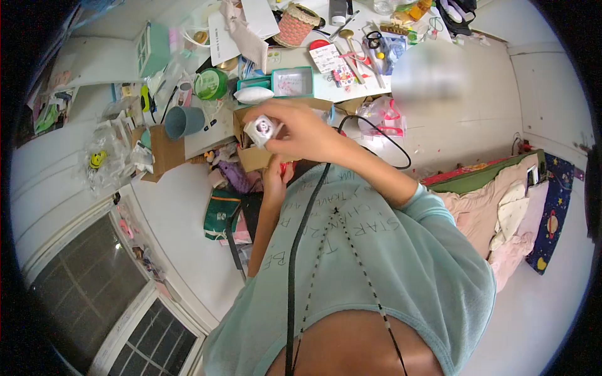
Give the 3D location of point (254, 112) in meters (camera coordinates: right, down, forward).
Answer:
(-0.063, -0.102, 0.222)

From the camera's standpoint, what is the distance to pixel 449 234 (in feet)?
0.625

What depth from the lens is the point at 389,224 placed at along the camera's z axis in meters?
0.225

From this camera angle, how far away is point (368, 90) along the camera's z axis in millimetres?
456

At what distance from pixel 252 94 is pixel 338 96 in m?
0.230

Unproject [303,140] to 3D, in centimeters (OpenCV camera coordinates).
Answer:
(-0.2, -6.4, 22.7)

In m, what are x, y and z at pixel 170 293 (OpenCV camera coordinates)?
(-0.663, 0.496, 0.680)

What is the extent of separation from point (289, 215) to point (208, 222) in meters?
0.826

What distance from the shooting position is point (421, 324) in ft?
0.380

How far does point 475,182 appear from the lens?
0.769 m

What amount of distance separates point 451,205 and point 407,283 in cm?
90.9

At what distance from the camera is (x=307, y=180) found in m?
0.424

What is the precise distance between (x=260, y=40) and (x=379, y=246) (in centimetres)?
47.4

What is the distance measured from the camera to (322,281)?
0.200 m

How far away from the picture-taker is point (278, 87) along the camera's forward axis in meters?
0.471

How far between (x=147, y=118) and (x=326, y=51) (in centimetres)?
67.6

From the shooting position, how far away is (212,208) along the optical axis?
42.17 inches
